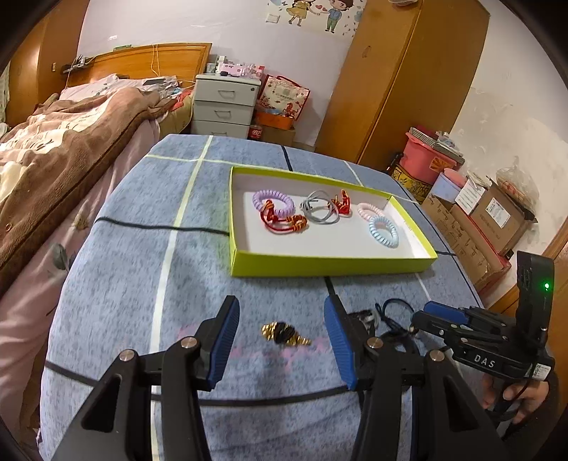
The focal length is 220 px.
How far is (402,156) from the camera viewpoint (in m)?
1.03

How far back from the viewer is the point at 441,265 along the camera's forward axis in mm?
298

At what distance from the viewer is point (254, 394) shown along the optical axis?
0.12m

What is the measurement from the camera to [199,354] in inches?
2.80

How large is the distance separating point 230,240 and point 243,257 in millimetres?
27

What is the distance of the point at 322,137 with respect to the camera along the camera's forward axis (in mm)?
1617

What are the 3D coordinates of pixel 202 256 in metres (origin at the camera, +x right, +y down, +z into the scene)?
(-0.073, 0.011, 0.195)

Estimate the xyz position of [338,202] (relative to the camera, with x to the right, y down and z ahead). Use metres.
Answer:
(0.086, -0.062, 0.313)

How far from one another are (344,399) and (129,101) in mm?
967

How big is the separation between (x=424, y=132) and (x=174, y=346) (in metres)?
1.32

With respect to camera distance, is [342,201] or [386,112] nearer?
[342,201]

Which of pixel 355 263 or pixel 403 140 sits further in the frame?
pixel 403 140

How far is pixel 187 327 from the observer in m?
0.14

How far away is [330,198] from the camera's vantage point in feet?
1.07

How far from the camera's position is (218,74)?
42.37 inches

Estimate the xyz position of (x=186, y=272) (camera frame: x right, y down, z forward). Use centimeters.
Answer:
(-8.2, 2.5, 17.7)

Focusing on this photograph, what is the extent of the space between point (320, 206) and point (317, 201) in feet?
0.04

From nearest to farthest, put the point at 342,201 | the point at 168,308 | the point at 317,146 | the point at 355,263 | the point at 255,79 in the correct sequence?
1. the point at 168,308
2. the point at 355,263
3. the point at 342,201
4. the point at 255,79
5. the point at 317,146

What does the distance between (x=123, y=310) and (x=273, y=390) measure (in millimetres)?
128

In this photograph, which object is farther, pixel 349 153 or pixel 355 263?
pixel 349 153

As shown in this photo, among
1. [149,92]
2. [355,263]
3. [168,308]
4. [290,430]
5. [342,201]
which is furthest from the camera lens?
[149,92]

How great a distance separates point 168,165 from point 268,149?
20.4cm

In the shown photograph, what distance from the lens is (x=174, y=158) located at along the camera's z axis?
307 mm
